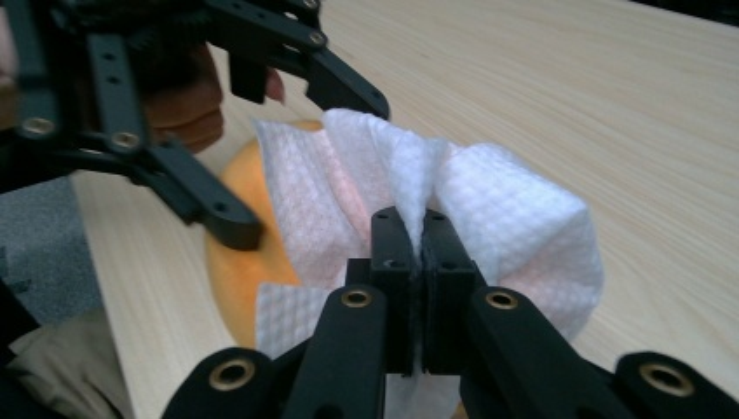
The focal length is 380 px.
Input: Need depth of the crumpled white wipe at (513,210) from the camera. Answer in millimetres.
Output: 99
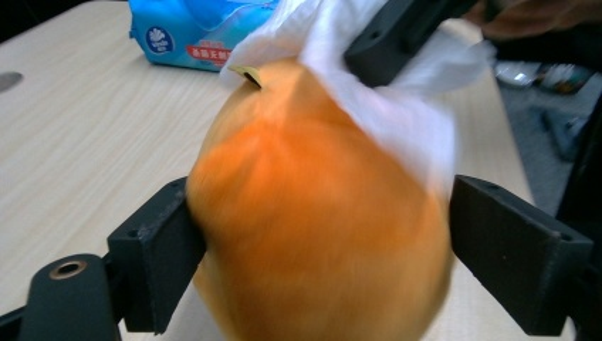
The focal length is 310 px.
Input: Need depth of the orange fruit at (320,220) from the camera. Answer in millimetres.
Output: 72
